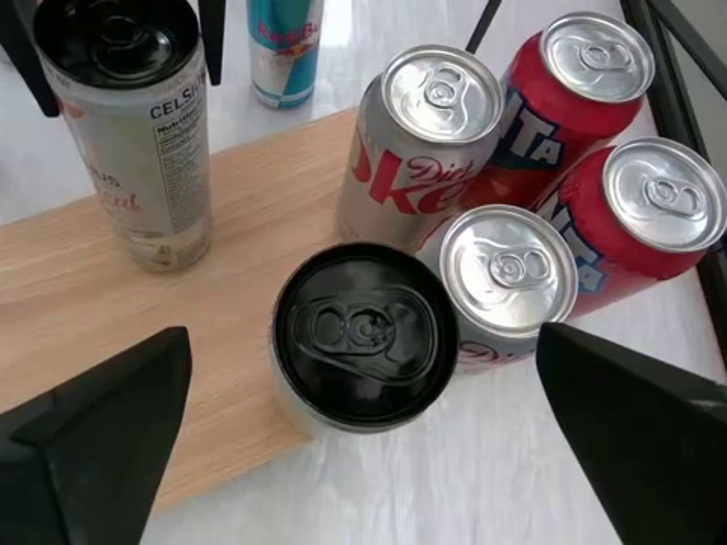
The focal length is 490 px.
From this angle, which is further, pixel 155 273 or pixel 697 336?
pixel 697 336

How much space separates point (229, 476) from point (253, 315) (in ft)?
0.292

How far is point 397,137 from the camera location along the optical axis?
0.697 feet

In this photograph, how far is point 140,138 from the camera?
0.176 m

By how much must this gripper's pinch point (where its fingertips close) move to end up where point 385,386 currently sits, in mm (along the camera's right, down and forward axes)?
(6, 13, 26)

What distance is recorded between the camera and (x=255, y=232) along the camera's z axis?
30.5 cm

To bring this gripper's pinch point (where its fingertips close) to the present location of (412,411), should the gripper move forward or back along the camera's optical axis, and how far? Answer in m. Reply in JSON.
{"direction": "forward", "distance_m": 0.023}

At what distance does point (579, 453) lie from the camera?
9.6 cm

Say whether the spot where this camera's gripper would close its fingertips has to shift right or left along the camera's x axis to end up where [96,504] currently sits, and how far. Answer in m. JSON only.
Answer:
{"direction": "left", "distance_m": 0.039}

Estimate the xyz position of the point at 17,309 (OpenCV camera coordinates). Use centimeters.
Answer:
(-20.2, 2.2, 26.7)

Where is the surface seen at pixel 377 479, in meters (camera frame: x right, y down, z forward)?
(0.008, 0.130, 0.310)

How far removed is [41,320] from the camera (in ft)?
0.878

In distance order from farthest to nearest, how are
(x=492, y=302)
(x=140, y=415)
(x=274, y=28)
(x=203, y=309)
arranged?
(x=274, y=28) → (x=203, y=309) → (x=492, y=302) → (x=140, y=415)

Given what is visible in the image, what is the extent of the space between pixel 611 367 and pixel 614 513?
0.025 m

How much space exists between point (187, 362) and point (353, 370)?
1.92 inches

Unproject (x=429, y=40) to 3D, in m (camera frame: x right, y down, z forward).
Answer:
(0.057, -0.205, 0.439)

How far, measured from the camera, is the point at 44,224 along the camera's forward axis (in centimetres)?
28.6

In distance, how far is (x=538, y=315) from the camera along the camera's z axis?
0.613ft

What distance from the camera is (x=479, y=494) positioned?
31.7 cm

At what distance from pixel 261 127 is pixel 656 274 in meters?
0.287

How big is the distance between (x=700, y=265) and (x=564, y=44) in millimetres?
247

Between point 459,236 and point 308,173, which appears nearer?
point 459,236

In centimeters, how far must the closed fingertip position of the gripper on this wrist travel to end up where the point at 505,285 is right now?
9.7

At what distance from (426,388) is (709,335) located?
339mm

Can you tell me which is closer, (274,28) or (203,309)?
(203,309)

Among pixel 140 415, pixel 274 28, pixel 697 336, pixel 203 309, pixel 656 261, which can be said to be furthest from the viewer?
pixel 697 336

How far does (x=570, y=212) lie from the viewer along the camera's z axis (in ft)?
0.738
